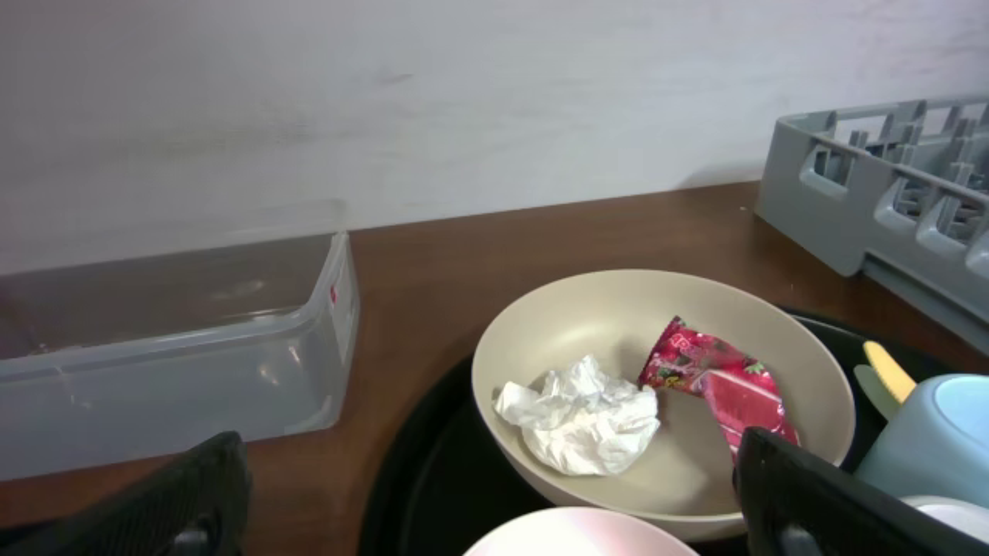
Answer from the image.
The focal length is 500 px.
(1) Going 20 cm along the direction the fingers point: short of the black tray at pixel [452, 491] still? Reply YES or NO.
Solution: NO
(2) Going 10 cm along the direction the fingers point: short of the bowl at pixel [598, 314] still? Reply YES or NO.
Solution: YES
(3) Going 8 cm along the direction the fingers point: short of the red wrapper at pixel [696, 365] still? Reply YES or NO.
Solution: YES
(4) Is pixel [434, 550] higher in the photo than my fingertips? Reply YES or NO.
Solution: NO.
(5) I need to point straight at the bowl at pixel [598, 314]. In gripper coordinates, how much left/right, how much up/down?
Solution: The alignment correction needed for the bowl at pixel [598, 314] in the tool frame is 7.7 cm right and 11.7 cm down.
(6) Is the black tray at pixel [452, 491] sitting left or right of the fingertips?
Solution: The black tray at pixel [452, 491]? left.
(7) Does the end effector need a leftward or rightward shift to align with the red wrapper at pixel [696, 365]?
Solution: From what I can see, right.
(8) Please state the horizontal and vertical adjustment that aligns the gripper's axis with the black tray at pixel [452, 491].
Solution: In the tool frame, pointing the fingers straight at the black tray at pixel [452, 491] calls for a shift of 2.4 cm left and 15.6 cm down.
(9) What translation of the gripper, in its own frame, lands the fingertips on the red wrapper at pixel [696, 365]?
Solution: The gripper should go 12.0 cm right, 10.6 cm down and 17.6 cm forward.
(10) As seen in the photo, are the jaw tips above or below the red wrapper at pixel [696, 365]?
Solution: The jaw tips appear below the red wrapper at pixel [696, 365] in the photo.
